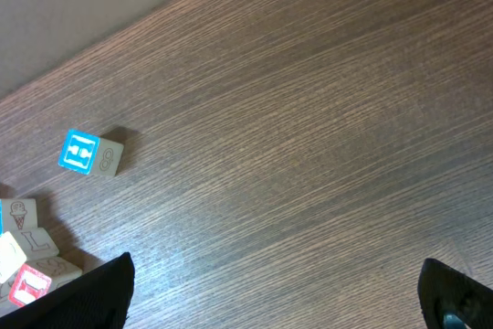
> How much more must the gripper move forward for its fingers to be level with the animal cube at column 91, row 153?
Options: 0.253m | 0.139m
0.139m
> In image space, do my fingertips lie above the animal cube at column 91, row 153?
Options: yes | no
no
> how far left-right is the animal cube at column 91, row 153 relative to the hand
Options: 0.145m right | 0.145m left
0.145m left
